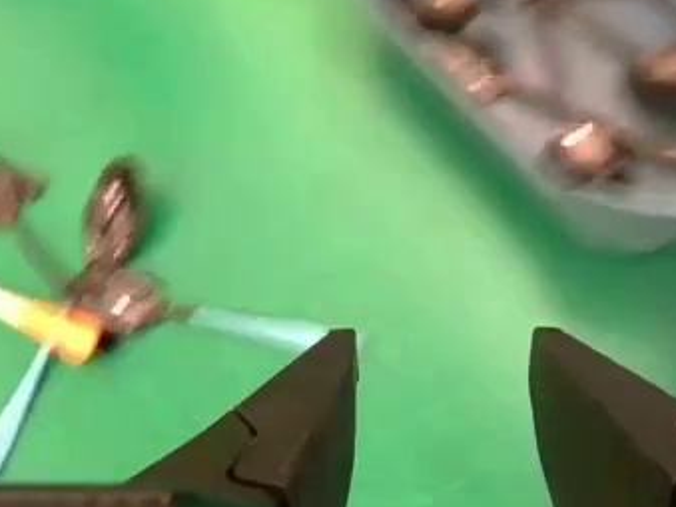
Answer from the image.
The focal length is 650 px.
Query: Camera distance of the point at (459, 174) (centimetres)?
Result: I'd estimate 36.4 centimetres.
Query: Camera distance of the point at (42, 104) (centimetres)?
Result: I'd estimate 44.6 centimetres.
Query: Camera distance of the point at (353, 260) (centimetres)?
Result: I'd estimate 36.4 centimetres.
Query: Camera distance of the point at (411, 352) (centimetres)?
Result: I'd estimate 34.2 centimetres.
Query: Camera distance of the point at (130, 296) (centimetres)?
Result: I'd estimate 37.4 centimetres.
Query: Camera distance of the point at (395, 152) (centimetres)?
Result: I'd estimate 37.7 centimetres.
